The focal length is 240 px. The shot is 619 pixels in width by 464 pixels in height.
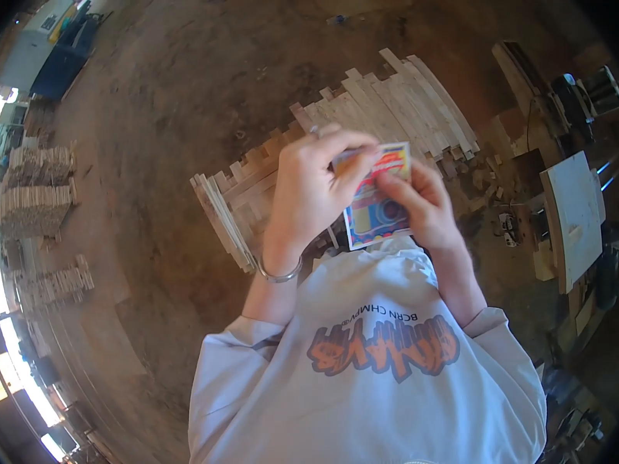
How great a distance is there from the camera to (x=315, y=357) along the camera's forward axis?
246mm

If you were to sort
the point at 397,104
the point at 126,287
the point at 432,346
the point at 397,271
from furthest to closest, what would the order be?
1. the point at 126,287
2. the point at 397,104
3. the point at 397,271
4. the point at 432,346

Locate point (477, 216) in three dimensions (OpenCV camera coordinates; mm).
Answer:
(1032, -106, 1197)

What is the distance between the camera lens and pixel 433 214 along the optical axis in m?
0.215

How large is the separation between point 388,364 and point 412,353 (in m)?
0.036

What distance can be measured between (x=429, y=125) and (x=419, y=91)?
0.469 feet

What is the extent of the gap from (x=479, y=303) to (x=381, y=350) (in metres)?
0.202

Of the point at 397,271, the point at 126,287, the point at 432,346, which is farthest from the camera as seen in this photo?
the point at 126,287

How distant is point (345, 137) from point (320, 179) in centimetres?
4.7

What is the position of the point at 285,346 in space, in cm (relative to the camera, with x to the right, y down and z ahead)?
(-3.1, 15.1, 28.9)

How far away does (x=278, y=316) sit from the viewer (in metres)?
0.331

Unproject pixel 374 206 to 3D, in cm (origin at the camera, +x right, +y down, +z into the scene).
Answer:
(6.9, -2.7, 24.5)

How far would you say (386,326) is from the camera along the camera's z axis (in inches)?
10.57

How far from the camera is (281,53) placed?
133.3 cm

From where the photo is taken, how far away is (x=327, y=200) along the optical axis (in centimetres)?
20.5

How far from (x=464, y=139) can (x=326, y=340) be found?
85.5 centimetres

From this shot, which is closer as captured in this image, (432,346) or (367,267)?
(432,346)

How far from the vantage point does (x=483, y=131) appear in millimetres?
1152

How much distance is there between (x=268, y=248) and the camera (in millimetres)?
246

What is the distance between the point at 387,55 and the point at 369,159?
0.834 metres

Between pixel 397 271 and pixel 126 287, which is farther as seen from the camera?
pixel 126 287

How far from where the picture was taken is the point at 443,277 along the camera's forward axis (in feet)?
0.964

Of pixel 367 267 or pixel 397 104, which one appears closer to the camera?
pixel 367 267
